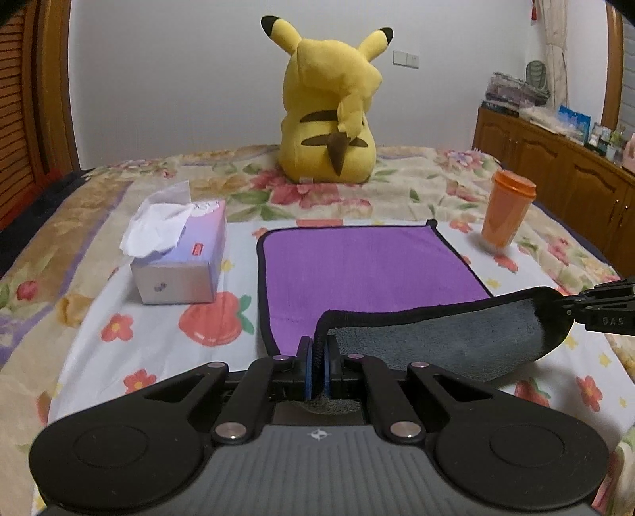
What is the distance between the camera and the yellow plush toy at [330, 115]? The picture puts the yellow plush toy at [330, 115] at a depth of 58.6 cm.
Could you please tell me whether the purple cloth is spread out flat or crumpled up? Mostly spread out flat, with one edge lifted
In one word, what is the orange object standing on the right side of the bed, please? Cup
How much is the distance from the yellow plush toy at [330, 115] to the towel at [357, 266]? A straight line from the yellow plush toy at [330, 115] to the towel at [357, 266] would be 40.1 cm long.
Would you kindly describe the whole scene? A black gripper is holding the edge of a purple and grey cloth with black trim on a bed with floral bedding. A tissue box, an orange container and a yellow plush toy are also on the bed. Behind it are a pale wall and a wooden cabinet with various items on top.
